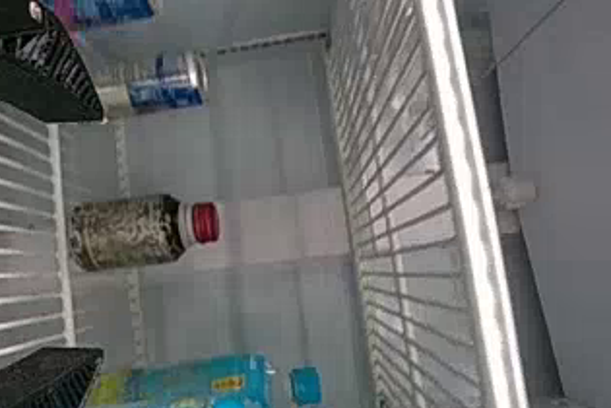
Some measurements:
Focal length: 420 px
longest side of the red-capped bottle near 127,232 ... 0.128 meters.
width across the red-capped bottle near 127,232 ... 0.056 meters.
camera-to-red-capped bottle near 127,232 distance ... 0.363 meters.
